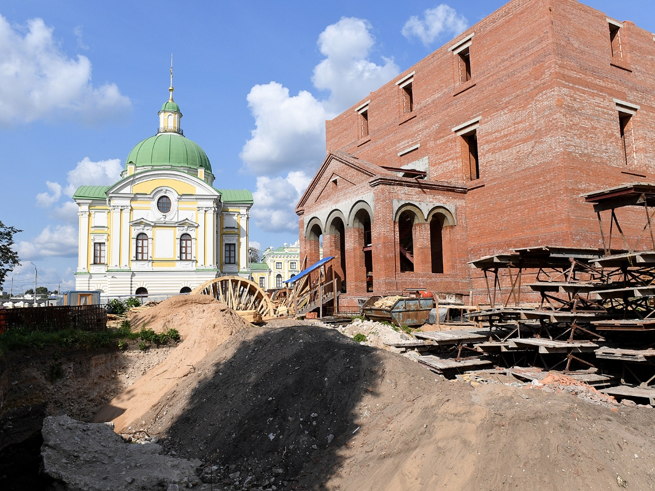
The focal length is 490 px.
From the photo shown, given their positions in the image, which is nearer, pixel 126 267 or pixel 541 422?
pixel 541 422

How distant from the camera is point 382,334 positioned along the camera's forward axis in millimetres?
16172

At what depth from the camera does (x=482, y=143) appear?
75.3 ft

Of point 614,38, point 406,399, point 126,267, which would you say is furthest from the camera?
point 126,267

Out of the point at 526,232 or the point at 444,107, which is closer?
the point at 526,232

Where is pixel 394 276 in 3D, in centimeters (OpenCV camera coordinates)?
(287, 133, 2085)

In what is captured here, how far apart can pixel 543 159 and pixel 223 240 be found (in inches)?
1231

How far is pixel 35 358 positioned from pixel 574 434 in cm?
1313

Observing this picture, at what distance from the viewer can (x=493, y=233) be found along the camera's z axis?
21.8 m

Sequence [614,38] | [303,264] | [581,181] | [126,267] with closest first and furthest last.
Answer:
[581,181] → [614,38] → [303,264] → [126,267]

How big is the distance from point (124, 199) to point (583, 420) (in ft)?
130

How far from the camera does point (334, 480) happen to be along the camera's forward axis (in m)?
8.00

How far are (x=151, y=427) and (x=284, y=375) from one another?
12.3 ft

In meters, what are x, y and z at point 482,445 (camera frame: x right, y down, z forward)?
(2.29, 2.96, 7.19)

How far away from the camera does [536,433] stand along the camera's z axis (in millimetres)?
7108

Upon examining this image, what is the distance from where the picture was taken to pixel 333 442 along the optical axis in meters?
8.90

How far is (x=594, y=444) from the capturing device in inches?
271

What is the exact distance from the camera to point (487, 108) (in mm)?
22813

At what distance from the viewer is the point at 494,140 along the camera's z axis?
2231 centimetres

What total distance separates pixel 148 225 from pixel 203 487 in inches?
1388

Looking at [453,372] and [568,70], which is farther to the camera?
[568,70]

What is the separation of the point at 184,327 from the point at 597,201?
520 inches

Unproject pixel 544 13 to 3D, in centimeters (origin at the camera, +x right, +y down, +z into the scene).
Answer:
(907, -972, 2037)
